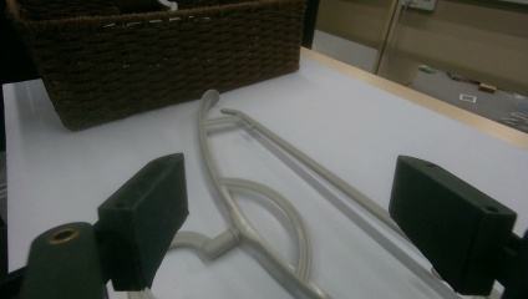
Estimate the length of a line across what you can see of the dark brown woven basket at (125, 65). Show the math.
Real span: about 37.4 cm
Edge pixels: (36, 64), (298, 64)
Apparent span = 298 - 36 = 262 px
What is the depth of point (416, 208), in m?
0.085
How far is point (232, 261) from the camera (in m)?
0.205
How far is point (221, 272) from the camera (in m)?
0.198
